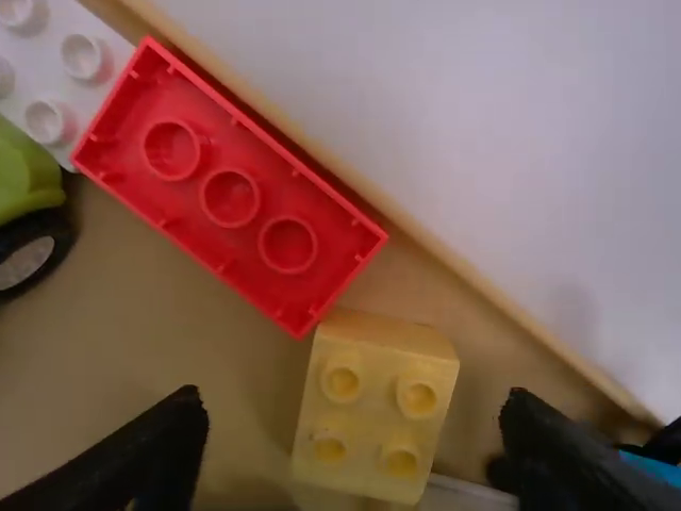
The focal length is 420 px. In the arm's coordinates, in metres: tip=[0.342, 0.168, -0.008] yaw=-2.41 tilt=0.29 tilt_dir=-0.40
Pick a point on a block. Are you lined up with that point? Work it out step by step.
Block: pixel (381, 373)
Spot straight below the gripper: (351, 410)
Error right in the picture ≈ 0.007 m
Error up in the picture ≈ 0.010 m
Picture right, in the arm's axes = (cos(yaw), sin(yaw)) = (cos(-2.41), sin(-2.41)) = (-0.744, -0.668)
Picture up, in the arm's axes = (-sin(yaw), cos(yaw)) = (0.668, -0.744)
Move = error right × picture right + error up × picture up = 0.007 × (-0.744, -0.668) + 0.010 × (0.668, -0.744) = (0.001, -0.012) m
Target = tip + move = (0.342, 0.168) + (0.001, -0.012) = (0.343, 0.156) m
Length of the move = √(0.001² + (-0.012)²) = 0.012 m
Lined up (within 0.02 m)? 0.012 < 0.02, so yes
